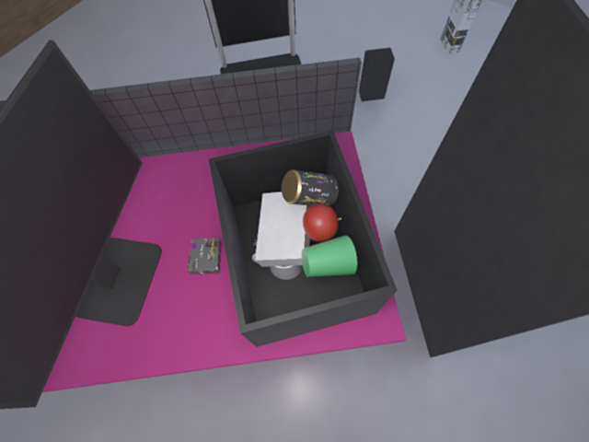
What depth does the camera see the monitor @ (62,224) at? Answer in a sentence.
In this image, the depth of the monitor @ (62,224) is roughly 67.7 cm.
is the surface at (163,396) closer than 110 cm to the camera
(Y/N)
N
Which is farther out, the surface at (335,203) or the can @ (309,188)? Answer in a sentence.
From the camera's viewpoint, the farther of the surface at (335,203) and the can @ (309,188) is the surface at (335,203).
The cup @ (329,258) is how far from the camera? Answer in a sentence.
Measured from the camera, the cup @ (329,258) is 68.7 cm away.
Please compare the surface at (248,241) and the box @ (281,232) and say which is nearer to the camera. Answer in a sentence.
Of the two, the surface at (248,241) and the box @ (281,232), the one nearest the camera is the box @ (281,232).
